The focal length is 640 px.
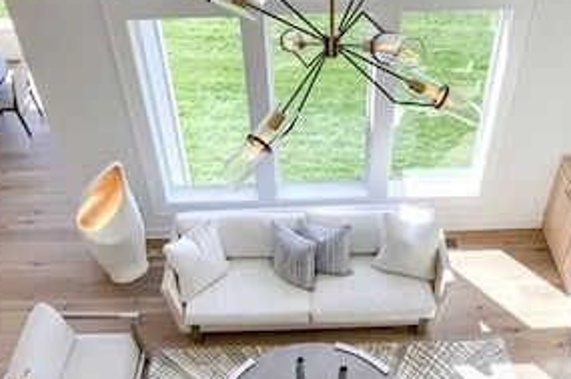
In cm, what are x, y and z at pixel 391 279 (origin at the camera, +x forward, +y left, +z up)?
(482, -82, -70)

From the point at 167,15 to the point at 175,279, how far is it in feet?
6.22

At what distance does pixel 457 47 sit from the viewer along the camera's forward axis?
186 inches

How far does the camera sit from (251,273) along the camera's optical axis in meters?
4.99

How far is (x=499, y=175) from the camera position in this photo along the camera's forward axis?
208 inches

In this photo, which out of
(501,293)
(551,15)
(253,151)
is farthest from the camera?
(501,293)

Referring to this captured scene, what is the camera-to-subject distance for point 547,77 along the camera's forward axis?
4661 mm

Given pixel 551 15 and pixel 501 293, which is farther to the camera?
pixel 501 293

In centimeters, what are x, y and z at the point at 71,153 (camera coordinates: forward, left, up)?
(531, 174, 29)

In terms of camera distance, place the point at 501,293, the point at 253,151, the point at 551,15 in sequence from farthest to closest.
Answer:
the point at 501,293, the point at 551,15, the point at 253,151

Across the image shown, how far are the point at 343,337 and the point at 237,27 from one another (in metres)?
2.47

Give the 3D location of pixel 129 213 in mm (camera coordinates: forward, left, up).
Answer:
(5071, 1217, -194)

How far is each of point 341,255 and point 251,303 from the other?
2.54ft

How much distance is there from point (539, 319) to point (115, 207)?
11.4 feet

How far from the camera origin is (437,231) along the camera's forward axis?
473 centimetres

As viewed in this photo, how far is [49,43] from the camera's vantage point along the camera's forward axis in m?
4.63

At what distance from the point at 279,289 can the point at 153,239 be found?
156 centimetres

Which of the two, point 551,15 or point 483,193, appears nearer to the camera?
point 551,15

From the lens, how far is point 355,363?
4.19m

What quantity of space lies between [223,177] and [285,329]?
116 inches

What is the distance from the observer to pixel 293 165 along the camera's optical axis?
556 cm

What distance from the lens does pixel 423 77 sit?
2172 mm
